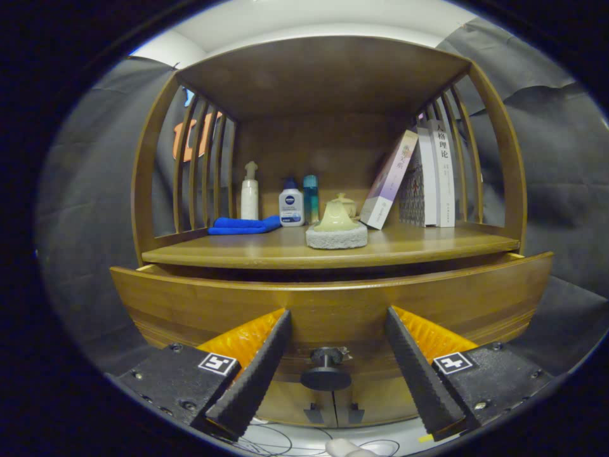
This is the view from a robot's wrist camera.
What's the depth of the blue cloth in this frame? A rough figure will do.
Answer: 417 millimeters
Say how far the spot at pixel [467, 288] is from the drawer @ [334, 305]. A rough figure will do.
Answer: 118 millimeters
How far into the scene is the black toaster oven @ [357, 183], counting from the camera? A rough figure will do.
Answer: I can't spot any black toaster oven.
